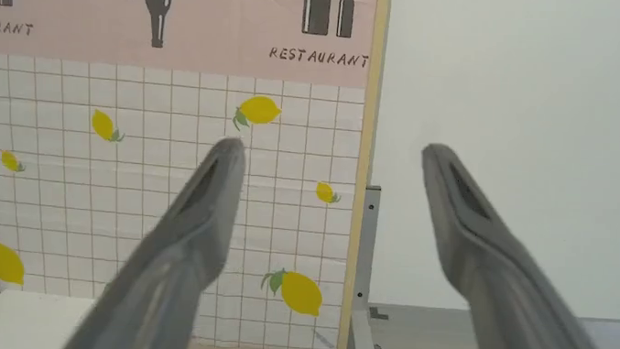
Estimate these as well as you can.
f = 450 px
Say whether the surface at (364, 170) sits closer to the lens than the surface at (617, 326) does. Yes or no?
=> yes
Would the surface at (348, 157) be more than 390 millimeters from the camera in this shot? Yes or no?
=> yes
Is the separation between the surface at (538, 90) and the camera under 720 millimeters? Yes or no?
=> no
